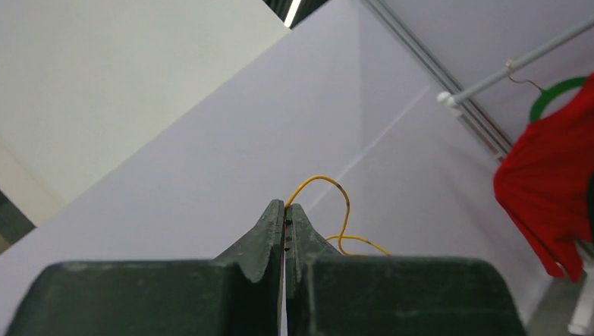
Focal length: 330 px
The range from the camera to the surface at (535, 212) is 70.6 cm.
Looking through the camera, the surface at (210, 187) is about 71.2 cm away.
The surface at (515, 26) has a depth from the camera of 71.5 cm.
Along the camera's viewing axis, the surface at (507, 225) is 89.0 cm out.
The estimated depth of the surface at (237, 73) from the camera is 78.6 cm.
The surface at (236, 121) appears at a camera distance of 75.9 cm.
Measured point to point, the surface at (535, 212) and the surface at (515, 26) are 40.5 cm apart.
